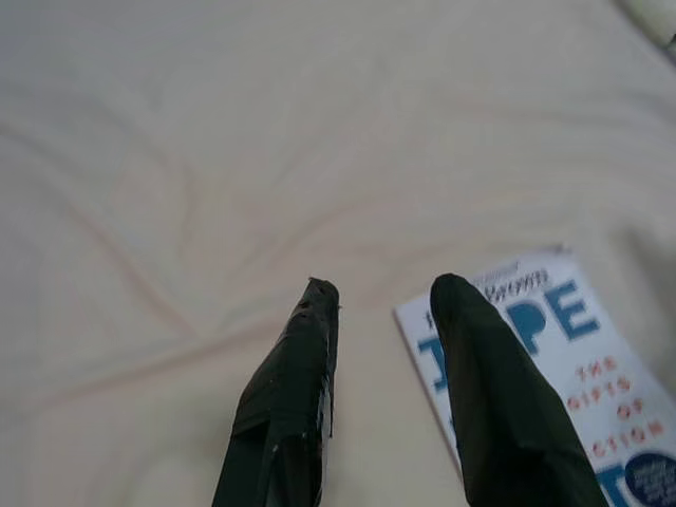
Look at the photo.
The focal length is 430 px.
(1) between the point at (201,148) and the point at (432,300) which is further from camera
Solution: the point at (201,148)
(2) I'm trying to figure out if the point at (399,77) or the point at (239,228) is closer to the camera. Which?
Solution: the point at (239,228)
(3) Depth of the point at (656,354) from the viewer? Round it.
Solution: 32 cm
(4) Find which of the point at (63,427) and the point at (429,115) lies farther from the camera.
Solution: the point at (429,115)
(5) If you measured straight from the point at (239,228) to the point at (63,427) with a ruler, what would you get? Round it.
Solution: 22 cm
